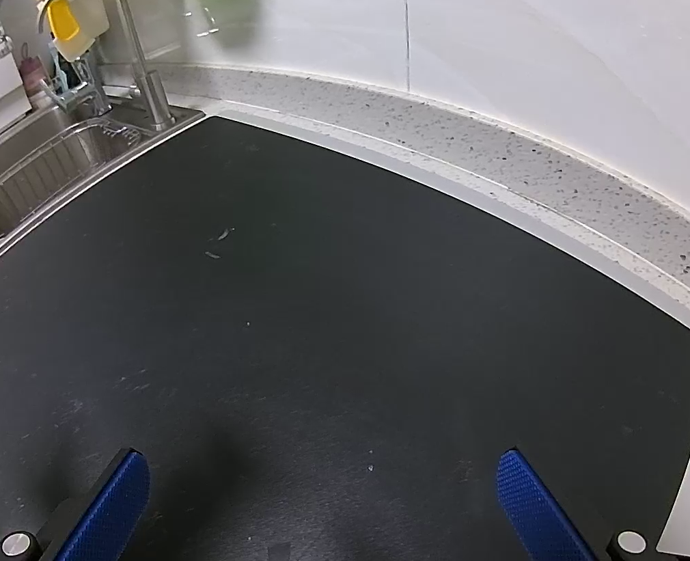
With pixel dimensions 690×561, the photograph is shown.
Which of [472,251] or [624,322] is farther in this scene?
[472,251]

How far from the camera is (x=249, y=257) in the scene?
0.331m

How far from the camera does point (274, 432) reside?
0.225m

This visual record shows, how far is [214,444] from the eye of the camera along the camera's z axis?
0.221 metres

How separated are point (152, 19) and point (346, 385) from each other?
74.2cm

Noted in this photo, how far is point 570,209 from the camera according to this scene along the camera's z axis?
1.102 ft

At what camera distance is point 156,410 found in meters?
0.238

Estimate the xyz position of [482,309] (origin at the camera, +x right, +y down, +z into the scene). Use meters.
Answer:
(0.094, 0.018, 0.277)

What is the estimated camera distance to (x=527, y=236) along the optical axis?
32.8 centimetres

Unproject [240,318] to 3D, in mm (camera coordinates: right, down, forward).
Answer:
(-73, 26, 287)

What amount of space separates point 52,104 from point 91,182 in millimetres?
760

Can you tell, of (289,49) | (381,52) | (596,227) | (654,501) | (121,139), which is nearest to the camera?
(654,501)

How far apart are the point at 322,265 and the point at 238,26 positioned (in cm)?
40.9

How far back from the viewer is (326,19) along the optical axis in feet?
1.322

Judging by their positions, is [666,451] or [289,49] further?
[289,49]

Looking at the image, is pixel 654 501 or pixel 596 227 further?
pixel 596 227

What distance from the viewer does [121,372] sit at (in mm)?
260

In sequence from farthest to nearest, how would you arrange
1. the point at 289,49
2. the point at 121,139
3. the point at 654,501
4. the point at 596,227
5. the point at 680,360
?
the point at 121,139 > the point at 289,49 > the point at 596,227 > the point at 680,360 > the point at 654,501

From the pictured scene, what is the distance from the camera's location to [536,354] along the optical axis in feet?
0.815

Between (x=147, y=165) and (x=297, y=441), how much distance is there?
1.367 feet

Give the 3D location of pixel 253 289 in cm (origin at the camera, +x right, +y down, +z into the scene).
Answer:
(-6.7, 0.6, 30.5)

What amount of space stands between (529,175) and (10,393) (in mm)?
484

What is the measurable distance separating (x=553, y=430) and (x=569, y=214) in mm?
211
